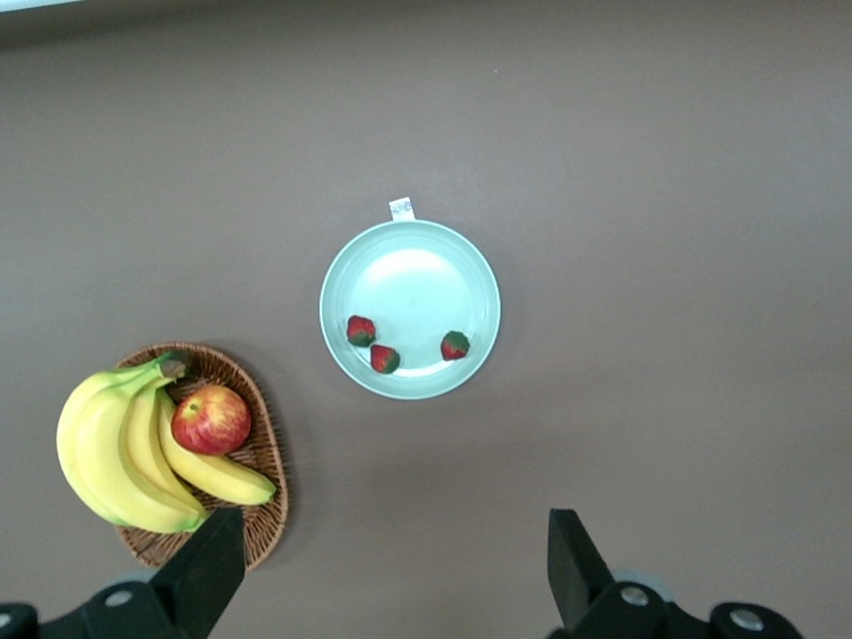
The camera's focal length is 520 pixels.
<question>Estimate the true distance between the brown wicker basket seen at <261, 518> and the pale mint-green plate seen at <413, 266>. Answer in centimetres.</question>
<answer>33.6 centimetres.</answer>
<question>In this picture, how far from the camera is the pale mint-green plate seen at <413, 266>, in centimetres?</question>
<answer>57.8 centimetres.</answer>
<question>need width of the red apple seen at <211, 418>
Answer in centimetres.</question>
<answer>7.6 centimetres.</answer>
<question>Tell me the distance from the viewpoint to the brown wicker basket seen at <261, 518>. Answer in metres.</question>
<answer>0.590 metres.</answer>
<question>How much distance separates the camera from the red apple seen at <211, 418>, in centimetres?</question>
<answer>52.5 centimetres.</answer>
